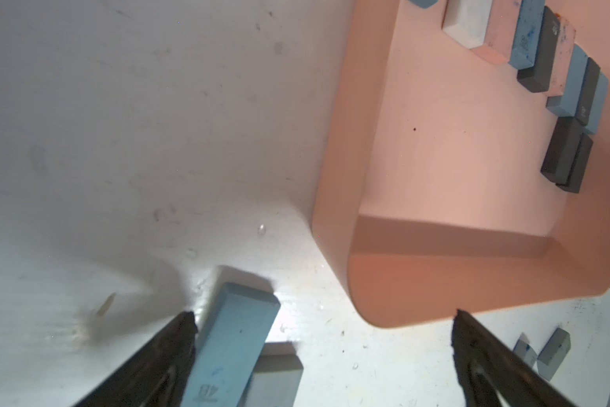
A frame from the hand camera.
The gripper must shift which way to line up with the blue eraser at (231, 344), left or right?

Left.

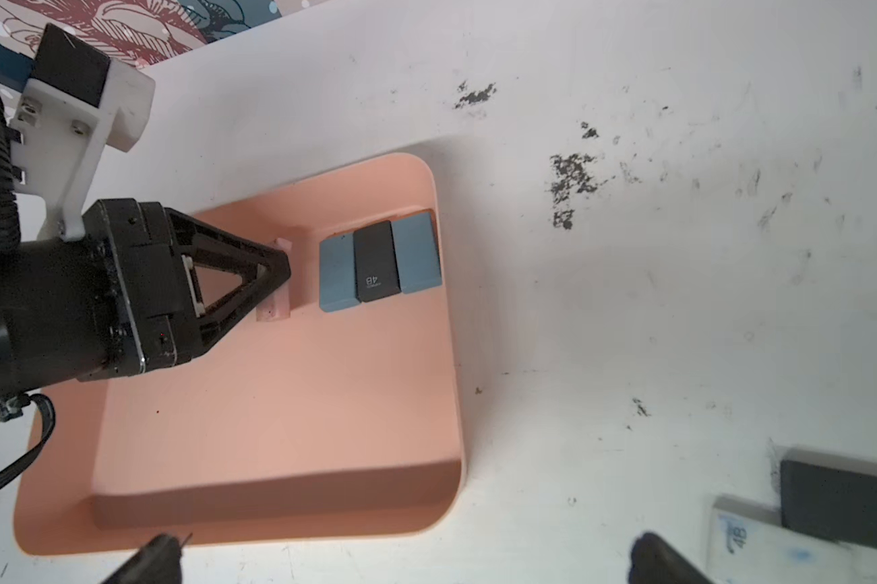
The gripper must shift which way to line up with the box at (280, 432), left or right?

Left.

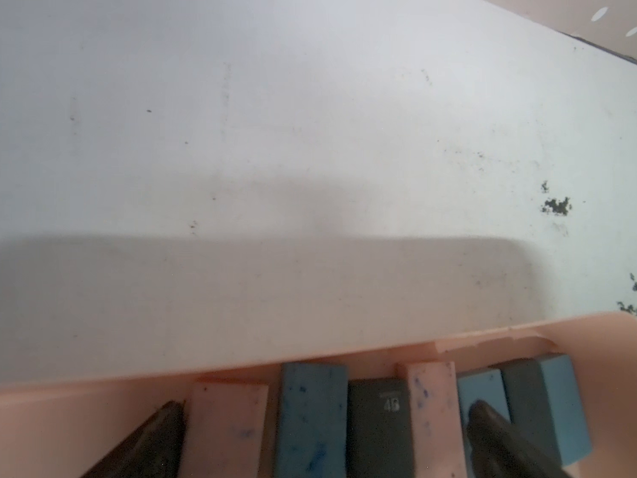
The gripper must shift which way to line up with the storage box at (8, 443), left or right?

Left.

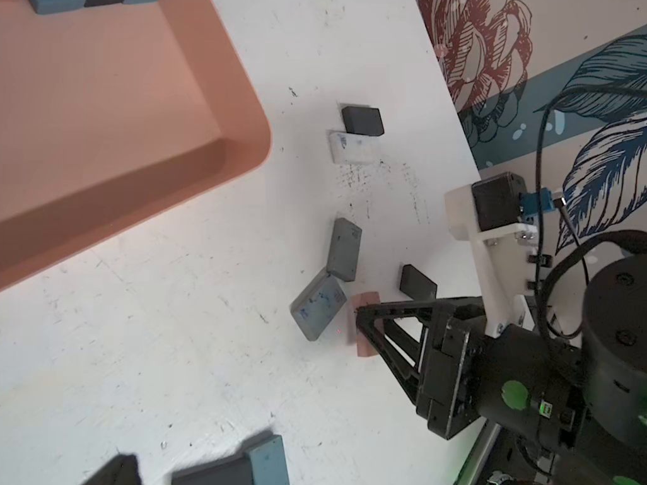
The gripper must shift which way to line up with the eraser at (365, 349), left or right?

Right.

